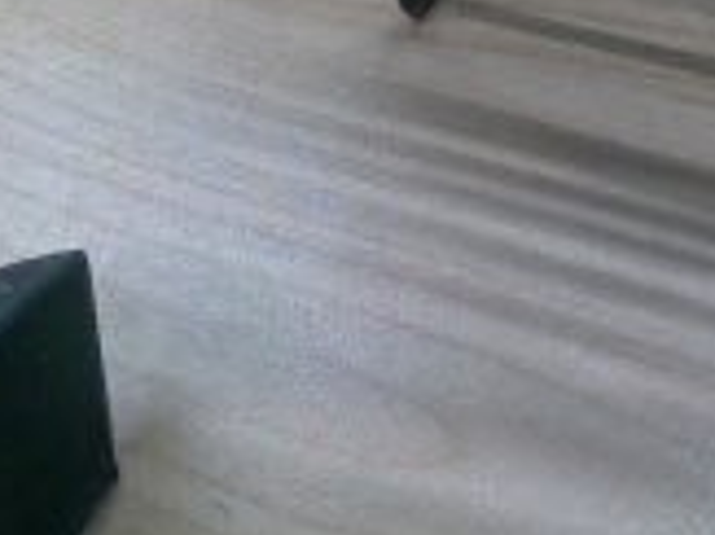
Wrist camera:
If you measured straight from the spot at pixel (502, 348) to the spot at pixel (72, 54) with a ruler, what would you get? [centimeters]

approximately 6.6 centimeters

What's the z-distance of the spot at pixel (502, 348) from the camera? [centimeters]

approximately 10.1 centimeters

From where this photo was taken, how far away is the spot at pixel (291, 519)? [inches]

approximately 3.8 inches

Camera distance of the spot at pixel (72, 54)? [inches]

approximately 4.9 inches

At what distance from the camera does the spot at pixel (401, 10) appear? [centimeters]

approximately 12.1 centimeters

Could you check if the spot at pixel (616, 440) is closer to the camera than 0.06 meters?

no

